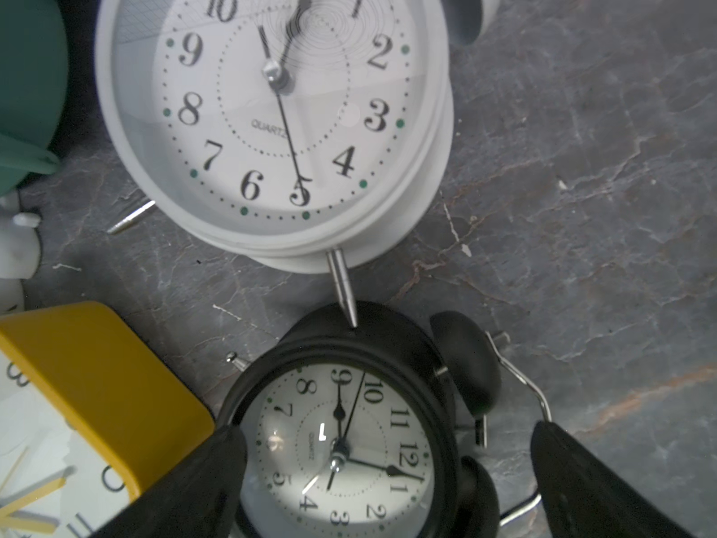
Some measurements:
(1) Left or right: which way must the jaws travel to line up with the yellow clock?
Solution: Left.
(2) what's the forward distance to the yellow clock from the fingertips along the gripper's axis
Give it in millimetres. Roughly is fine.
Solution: 9 mm.
